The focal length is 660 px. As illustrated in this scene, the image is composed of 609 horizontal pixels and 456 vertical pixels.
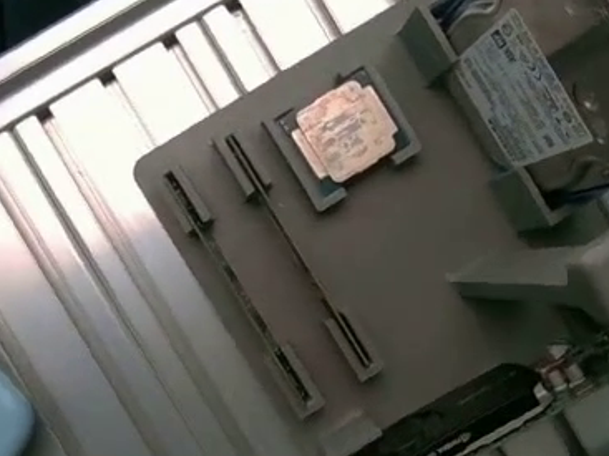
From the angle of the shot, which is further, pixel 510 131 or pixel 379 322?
pixel 379 322

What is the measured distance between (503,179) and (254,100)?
0.451 feet

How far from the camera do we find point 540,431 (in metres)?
0.370

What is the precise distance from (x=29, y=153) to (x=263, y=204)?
132 millimetres

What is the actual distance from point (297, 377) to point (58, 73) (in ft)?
0.689

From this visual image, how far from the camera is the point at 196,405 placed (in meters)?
0.345

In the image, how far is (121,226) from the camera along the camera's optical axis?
0.350m

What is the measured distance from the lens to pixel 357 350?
32.9cm

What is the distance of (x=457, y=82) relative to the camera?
13.80 inches

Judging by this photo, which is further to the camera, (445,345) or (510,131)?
(445,345)

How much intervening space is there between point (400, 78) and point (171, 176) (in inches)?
5.36

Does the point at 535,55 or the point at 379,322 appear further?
the point at 379,322

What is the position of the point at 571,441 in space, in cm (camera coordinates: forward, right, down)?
(37.1, 15.0, 12.1)

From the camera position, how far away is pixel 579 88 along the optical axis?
0.265m

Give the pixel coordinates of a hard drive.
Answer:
(573, 70)

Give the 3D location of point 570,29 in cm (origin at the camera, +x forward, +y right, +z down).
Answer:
(25.1, 9.6, -7.2)

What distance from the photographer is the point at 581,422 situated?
37.3cm

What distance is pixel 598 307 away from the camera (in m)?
0.233
